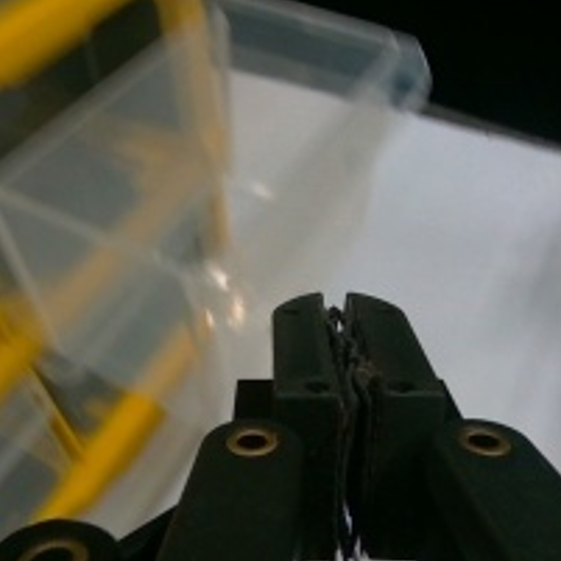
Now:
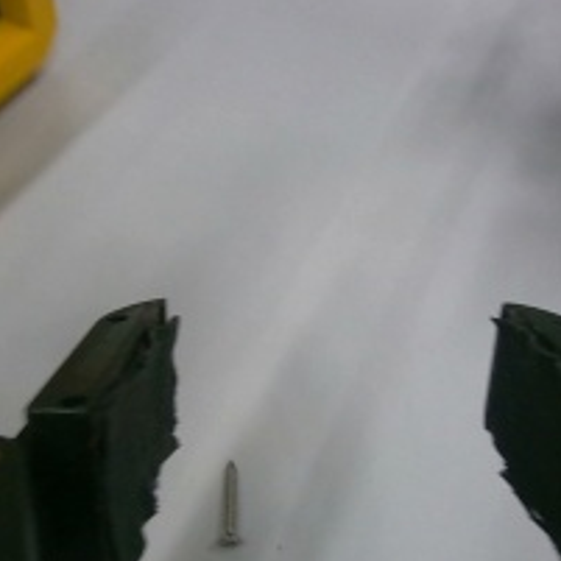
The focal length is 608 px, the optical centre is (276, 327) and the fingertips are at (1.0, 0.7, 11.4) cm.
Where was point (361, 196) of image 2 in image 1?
[456, 382]
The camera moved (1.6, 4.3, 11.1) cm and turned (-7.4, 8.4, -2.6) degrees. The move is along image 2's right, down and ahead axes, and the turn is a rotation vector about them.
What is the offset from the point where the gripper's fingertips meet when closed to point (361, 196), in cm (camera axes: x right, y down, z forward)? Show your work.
Same point in image 1: (456, 382)
Lens distortion: small
With the camera's turn undone = (456, 382) rotated by (7.4, -8.4, 2.6) degrees = (361, 309)
Disparity in y = 309 − 196 = 113 px
Pixels from centre = 309 − 327 = -18 px
Depth = (focal length × move down − pixels from centre × move ahead) ÷ disparity = (608 × 4.3 − (-18) × 11.1) ÷ 113 = (2614.4 − (-199.8)) ÷ 113 = 2814.2 ÷ 113 = 24.9 cm
Right of the camera = (x − centre x) × depth ÷ focal length = (361 − 276) × 24.9 ÷ 608 = 3.5 cm
Down from the camera = (y − centre y) × depth ÷ focal length = (196 − 327) × 24.9 ÷ 608 = -5.4 cm
From the fingertips = (right, down, depth) − fingertips = (3.5, -5.4, 24.9) − (1.0, 0.7, 11.4) = (2.5, -6.1, 13.5) cm
Would the fingertips close on that exact spot? no
